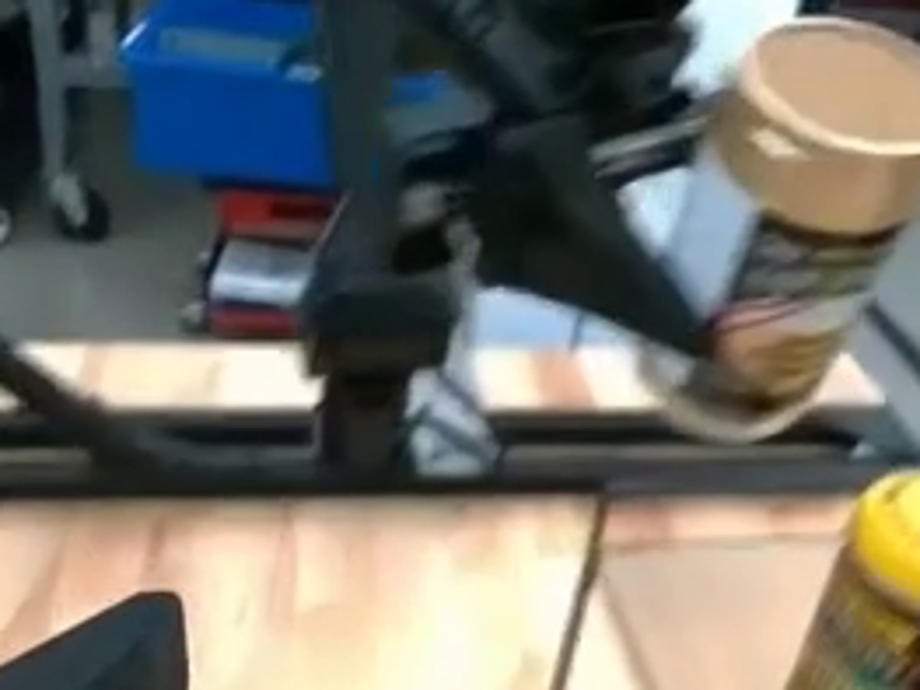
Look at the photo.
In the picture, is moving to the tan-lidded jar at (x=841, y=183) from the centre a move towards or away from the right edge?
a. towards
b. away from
a
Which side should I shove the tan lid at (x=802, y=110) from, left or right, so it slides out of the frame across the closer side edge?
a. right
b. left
b
